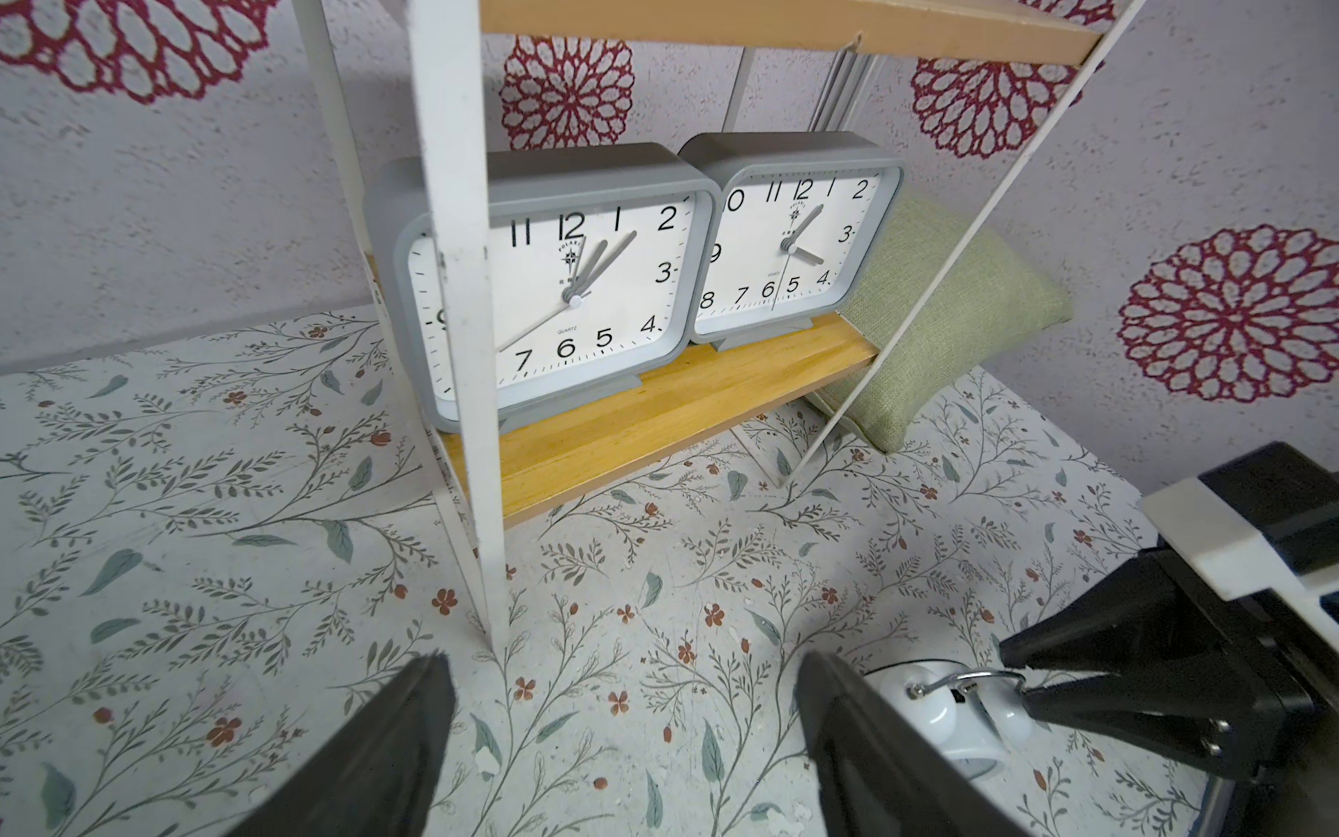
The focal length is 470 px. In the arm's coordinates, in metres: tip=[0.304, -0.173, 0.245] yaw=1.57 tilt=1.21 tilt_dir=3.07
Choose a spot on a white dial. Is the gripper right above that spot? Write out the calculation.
White dial: at (792, 216)
Spot straight below the gripper: (558, 800)
Gap right in the image: about 0.092 m
Gap up in the image: about 0.228 m
Image right, in the arm's axes = (cos(yaw), sin(yaw)) = (cos(1.57), sin(1.57)) = (0.001, 1.000)
Image up, in the arm's axes = (-sin(yaw), cos(yaw)) = (-1.000, 0.001)
Move = gap right * image right + gap up * image up = 0.092 * (0.001, 1.000) + 0.228 * (-1.000, 0.001) = (-0.228, 0.092) m
Target = tip + move = (0.304, -0.173) + (-0.228, 0.092) = (0.076, -0.081) m
Length of the move = sqrt((-0.228)^2 + 0.092^2) = 0.246 m
Lined up (within 0.02 m)? 0.246 >= 0.02, so no
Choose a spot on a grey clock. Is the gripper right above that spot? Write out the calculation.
Grey clock: at (597, 216)
Spot straight below the gripper: (558, 800)
Gap right in the image: about -0.018 m (measured in the arm's xy plane; from this camera angle, the point appears right of the landing spot)
Gap up in the image: about 0.152 m
Image right, in the arm's axes = (cos(yaw), sin(yaw)) = (cos(1.57), sin(1.57)) = (0.001, 1.000)
Image up, in the arm's axes = (-sin(yaw), cos(yaw)) = (-1.000, 0.001)
Move = gap right * image right + gap up * image up = -0.018 * (0.001, 1.000) + 0.152 * (-1.000, 0.001) = (-0.152, -0.018) m
Target = tip + move = (0.304, -0.173) + (-0.152, -0.018) = (0.152, -0.191) m
Length of the move = sqrt((-0.152)^2 + (-0.018)^2) = 0.153 m
Lined up (within 0.02 m)? 0.153 >= 0.02, so no
